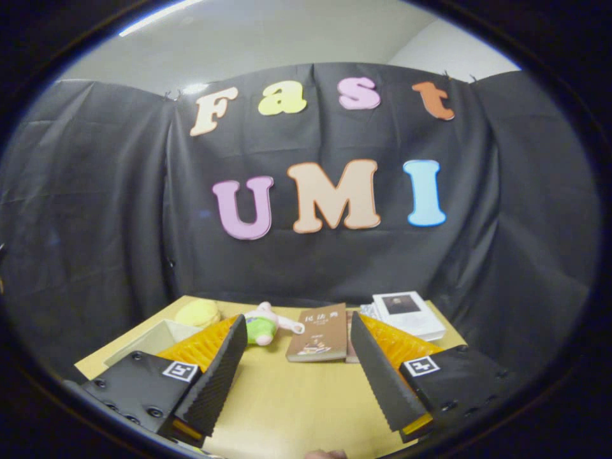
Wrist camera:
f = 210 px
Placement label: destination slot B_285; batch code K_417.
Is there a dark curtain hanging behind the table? Yes, there is.
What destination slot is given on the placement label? B_285
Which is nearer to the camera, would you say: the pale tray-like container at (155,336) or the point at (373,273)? pale tray-like container at (155,336)
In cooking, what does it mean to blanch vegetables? Boil briefly, then cool in ice water
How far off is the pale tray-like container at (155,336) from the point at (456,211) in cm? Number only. 116.5
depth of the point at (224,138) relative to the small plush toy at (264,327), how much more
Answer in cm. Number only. 38.9
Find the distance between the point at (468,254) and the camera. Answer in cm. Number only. 72.2
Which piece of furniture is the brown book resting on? The wooden table
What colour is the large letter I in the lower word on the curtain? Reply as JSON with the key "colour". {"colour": "blue"}
